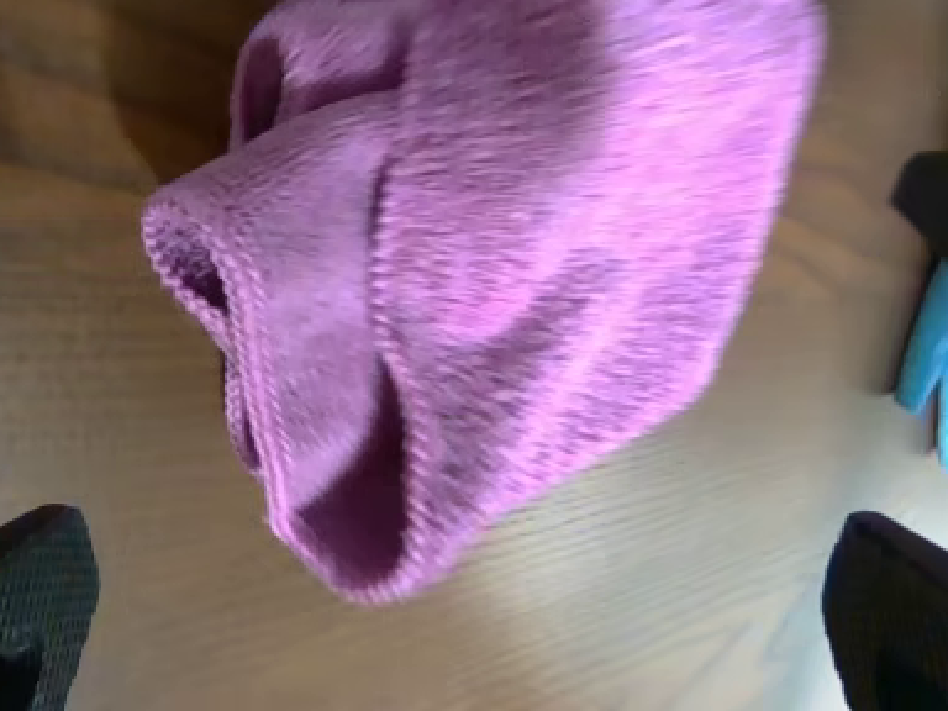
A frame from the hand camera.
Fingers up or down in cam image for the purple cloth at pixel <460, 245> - Up
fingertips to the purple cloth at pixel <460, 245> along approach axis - 51 millimeters
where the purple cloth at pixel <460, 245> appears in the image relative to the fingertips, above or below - Above
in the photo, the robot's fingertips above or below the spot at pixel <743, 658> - Above
